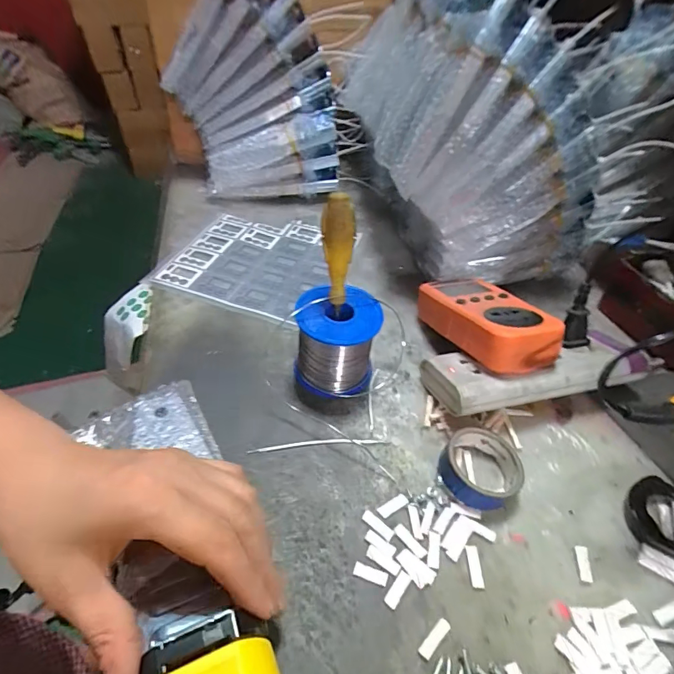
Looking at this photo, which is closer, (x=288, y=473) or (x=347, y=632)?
(x=347, y=632)

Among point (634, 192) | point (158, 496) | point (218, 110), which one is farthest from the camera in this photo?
point (218, 110)

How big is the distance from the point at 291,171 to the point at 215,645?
48.5 centimetres

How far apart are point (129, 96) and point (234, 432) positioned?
1974mm

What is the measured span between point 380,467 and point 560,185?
0.985 feet

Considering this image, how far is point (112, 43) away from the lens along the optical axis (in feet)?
5.502

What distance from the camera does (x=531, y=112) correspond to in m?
0.353

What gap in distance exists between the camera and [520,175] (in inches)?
15.00

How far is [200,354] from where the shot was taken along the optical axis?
35.5 centimetres

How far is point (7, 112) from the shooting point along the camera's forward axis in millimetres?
2152

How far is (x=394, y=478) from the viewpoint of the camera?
292 mm

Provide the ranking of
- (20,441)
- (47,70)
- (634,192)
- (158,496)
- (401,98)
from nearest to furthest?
1. (158,496)
2. (20,441)
3. (401,98)
4. (634,192)
5. (47,70)

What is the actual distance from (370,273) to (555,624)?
1.051 feet

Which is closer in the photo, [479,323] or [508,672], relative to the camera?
[508,672]

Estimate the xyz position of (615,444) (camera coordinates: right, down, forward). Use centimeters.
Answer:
(21.5, 8.3, 32.7)

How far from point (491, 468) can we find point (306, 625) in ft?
0.532

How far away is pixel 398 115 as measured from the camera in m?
0.400

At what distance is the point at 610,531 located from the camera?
27.8 centimetres

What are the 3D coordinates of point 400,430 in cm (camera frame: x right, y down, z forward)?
(4.8, 7.1, 32.3)

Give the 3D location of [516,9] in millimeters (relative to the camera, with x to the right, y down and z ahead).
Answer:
(136, -249, 322)

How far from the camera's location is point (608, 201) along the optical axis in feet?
1.496
